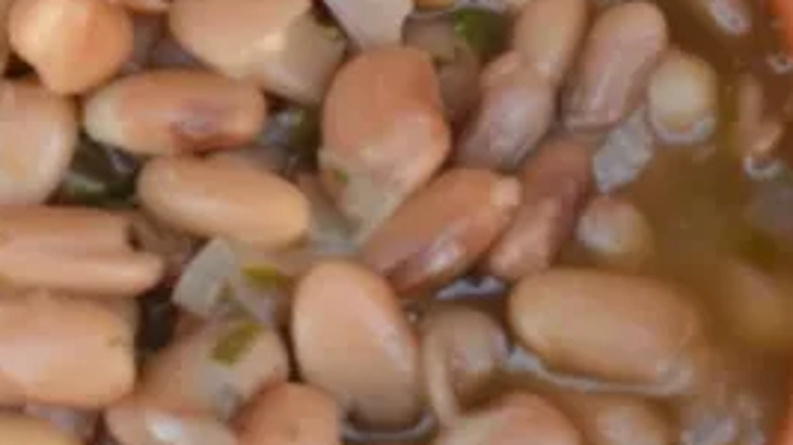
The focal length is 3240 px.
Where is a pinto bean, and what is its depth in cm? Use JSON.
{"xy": [607, 327], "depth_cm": 24.9}
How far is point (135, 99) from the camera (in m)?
0.255
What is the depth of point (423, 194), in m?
0.252
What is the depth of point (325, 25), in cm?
26.1
